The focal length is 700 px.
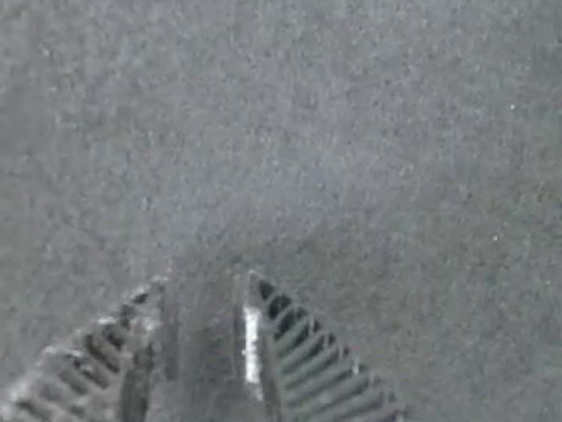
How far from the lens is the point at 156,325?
11.2cm

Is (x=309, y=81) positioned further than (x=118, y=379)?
Yes

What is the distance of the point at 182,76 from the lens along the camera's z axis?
13.9cm

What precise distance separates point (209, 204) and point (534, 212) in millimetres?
71

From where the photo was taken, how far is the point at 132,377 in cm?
9.9

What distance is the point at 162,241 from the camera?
0.138 meters

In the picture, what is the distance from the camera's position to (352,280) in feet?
0.484

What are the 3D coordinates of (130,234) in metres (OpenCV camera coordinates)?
(-0.030, 0.005, 0.137)

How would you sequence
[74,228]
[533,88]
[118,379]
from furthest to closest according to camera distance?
[533,88] → [74,228] → [118,379]

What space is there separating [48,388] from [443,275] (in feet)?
0.295

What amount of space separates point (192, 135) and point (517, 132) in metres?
0.070

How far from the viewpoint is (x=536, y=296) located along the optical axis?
6.17 inches

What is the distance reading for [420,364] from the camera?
0.151 meters

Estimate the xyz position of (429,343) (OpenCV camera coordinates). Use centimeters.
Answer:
(3.1, 2.8, 15.2)

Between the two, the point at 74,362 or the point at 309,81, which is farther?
the point at 309,81

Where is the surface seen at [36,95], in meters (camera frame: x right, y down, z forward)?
(-0.047, -0.022, 0.133)

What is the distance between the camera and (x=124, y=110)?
0.447 feet

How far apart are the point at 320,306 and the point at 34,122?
6.8 centimetres

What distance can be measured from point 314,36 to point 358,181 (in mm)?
31

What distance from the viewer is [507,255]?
0.155 metres

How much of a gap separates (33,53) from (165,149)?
31 millimetres

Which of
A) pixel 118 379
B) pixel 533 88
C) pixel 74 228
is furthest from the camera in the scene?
pixel 533 88

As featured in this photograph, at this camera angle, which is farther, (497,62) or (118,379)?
(497,62)
